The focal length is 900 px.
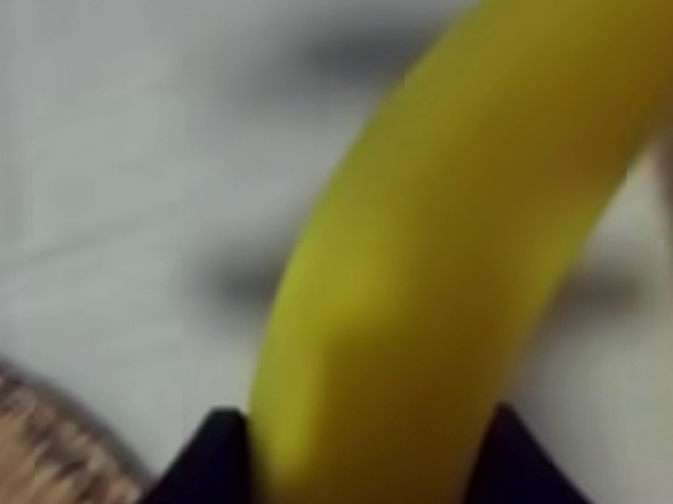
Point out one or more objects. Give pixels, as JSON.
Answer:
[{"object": "banana", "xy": [493, 236]}]

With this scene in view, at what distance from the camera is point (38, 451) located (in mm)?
383

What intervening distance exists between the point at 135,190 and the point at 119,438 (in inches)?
4.28

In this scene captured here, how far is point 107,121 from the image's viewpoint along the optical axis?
1.268 ft

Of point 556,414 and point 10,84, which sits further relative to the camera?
point 10,84

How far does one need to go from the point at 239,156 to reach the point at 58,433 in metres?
0.145

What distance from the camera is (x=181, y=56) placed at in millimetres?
381

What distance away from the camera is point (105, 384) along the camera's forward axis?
1.266 ft

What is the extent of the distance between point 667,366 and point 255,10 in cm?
22.7

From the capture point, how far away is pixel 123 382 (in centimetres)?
38.4

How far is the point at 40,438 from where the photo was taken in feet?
1.252

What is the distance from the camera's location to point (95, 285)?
0.387 meters

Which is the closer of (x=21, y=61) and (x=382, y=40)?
(x=382, y=40)

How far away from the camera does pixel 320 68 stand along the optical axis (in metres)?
0.369

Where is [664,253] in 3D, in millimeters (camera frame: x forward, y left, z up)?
(344, -131, -1)

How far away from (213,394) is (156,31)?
6.28 inches

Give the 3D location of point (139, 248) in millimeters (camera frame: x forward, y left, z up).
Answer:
(383, 85, 1)
